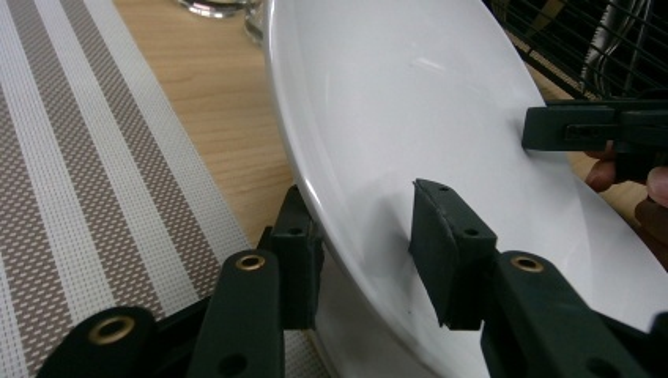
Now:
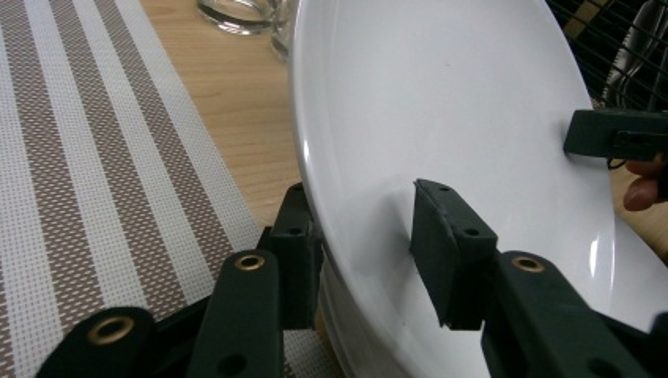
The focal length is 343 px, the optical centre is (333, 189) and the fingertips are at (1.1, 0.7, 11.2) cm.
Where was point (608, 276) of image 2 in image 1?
[586, 259]
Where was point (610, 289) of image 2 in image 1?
[590, 271]
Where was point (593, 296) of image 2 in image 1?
[576, 281]
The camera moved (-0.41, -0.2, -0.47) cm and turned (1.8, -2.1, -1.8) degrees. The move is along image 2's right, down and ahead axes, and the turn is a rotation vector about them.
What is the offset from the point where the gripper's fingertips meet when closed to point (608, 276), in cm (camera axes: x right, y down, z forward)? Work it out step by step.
In image 1: (586, 259)
Lens distortion: small
With the camera's turn undone = (586, 259) rotated by (-1.8, 2.1, 1.8) degrees = (605, 281)
Parallax in y = 281 − 276 = 5 px, too small to triangulate
Depth by eye ≈ 18.2 cm
Right of the camera ≈ 14.8 cm
Down from the camera ≈ 4.7 cm
From the fingertips = (right, down, depth) − fingertips = (14.8, 4.7, 18.2) − (1.1, 0.7, 11.2) = (13.7, 4.0, 7.0) cm
Would the fingertips close on that exact spot? no
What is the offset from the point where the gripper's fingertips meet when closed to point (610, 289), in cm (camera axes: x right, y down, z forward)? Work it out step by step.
In image 1: (590, 271)
Lens distortion: small
With the camera's turn undone = (590, 271) rotated by (-1.8, 2.1, 1.8) degrees = (610, 294)
Parallax in y = 294 − 289 = 5 px, too small to triangulate
Depth by eye ≈ 18.0 cm
Right of the camera ≈ 14.7 cm
Down from the camera ≈ 5.3 cm
From the fingertips = (right, down, depth) − fingertips = (14.7, 5.3, 18.0) − (1.1, 0.7, 11.2) = (13.6, 4.6, 6.8) cm
Would the fingertips close on that exact spot? no
